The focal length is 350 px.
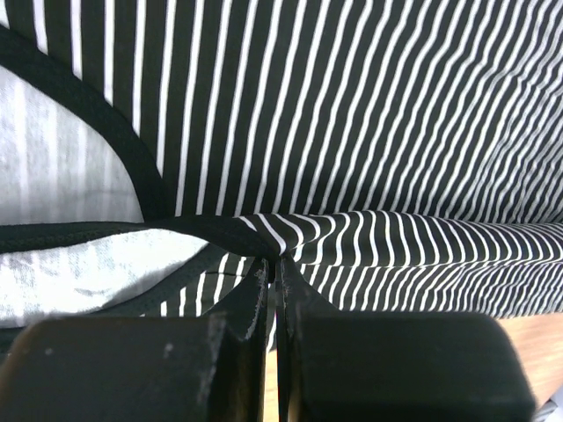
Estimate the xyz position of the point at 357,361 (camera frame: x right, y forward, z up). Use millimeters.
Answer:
(7, 31, -13)

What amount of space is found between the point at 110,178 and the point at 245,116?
6.4 centimetres

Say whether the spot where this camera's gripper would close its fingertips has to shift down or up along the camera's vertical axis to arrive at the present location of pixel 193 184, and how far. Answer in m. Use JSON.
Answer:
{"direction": "up", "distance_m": 0.032}

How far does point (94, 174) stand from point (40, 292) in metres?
0.06

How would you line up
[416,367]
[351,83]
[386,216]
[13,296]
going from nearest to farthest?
[416,367]
[13,296]
[351,83]
[386,216]

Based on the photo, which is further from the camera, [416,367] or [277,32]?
[277,32]

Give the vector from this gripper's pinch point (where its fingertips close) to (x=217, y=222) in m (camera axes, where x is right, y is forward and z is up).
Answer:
(-0.026, 0.007, 0.014)

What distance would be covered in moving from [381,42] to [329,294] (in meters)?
0.14

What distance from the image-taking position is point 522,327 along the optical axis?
0.38 meters

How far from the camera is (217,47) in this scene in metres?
0.14

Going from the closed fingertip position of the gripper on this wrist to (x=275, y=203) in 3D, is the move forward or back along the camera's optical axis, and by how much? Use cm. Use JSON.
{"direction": "forward", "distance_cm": 3.3}

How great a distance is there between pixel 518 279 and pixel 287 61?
26.7cm

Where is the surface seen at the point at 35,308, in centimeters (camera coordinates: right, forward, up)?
(-10.5, 14.5, -4.0)

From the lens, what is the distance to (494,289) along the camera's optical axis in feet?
0.93

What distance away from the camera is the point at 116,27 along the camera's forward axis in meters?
0.12

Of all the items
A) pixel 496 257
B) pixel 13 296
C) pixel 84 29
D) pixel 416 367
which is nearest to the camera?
pixel 416 367

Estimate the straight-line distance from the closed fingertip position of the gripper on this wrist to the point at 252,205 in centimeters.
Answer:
3.8

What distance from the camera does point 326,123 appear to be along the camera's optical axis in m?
0.17

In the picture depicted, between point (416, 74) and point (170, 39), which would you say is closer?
point (170, 39)

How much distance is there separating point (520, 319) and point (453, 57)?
31.3 centimetres

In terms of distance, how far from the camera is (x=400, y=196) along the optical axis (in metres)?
0.21

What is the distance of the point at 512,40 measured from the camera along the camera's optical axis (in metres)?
0.19

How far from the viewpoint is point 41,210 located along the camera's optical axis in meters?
0.14

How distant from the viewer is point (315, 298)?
90 mm

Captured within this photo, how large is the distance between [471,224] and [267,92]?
158mm

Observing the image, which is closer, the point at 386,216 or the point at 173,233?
the point at 173,233

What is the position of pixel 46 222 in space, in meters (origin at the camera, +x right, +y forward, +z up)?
(-0.096, 0.138, -0.004)
